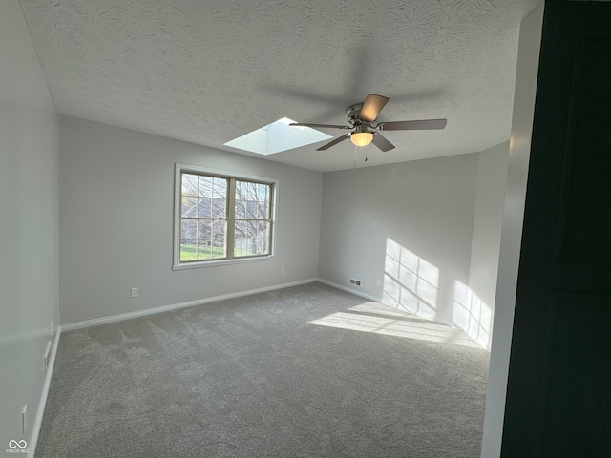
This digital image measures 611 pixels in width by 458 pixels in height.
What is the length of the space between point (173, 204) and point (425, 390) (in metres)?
3.77

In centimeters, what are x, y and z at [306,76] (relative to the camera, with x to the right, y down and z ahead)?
(1, -112, 178)

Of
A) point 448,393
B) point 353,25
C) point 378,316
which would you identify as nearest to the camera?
point 353,25

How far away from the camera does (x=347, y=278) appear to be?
5.01 m

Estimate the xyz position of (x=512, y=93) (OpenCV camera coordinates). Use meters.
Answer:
(1.58, -1.03, 1.86)

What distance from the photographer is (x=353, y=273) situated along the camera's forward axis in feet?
16.0

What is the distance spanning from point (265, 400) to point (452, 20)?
8.96 ft

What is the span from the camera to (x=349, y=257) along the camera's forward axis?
16.2 feet

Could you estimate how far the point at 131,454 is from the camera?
57.8 inches

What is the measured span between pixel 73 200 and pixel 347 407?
361 cm

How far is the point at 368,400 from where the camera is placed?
1995mm

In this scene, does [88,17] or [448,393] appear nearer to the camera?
[88,17]

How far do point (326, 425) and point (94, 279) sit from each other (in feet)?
10.3

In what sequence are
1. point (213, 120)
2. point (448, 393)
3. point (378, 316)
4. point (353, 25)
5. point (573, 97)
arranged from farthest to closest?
point (378, 316) > point (213, 120) > point (448, 393) > point (353, 25) > point (573, 97)

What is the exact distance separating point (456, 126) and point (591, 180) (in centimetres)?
174

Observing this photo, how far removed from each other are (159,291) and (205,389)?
2004 millimetres

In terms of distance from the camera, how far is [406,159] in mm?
3973

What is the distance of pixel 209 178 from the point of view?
158 inches

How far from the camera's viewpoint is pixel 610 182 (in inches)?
40.6

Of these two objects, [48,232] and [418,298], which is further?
[418,298]

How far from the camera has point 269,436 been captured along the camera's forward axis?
163cm

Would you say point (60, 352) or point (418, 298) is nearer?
point (60, 352)

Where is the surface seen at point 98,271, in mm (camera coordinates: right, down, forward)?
(-2583, 531, 3045)
